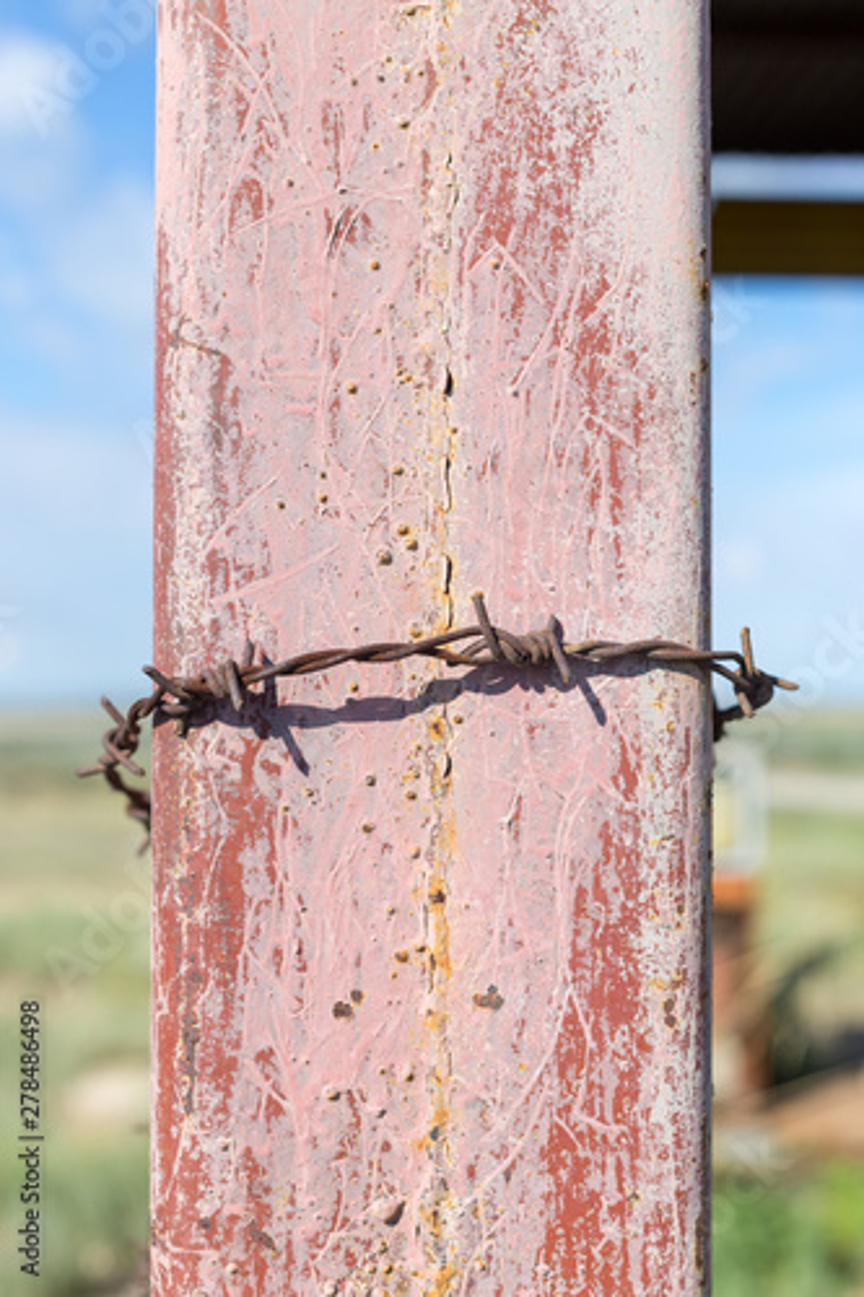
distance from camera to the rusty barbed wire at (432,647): 59.9 cm
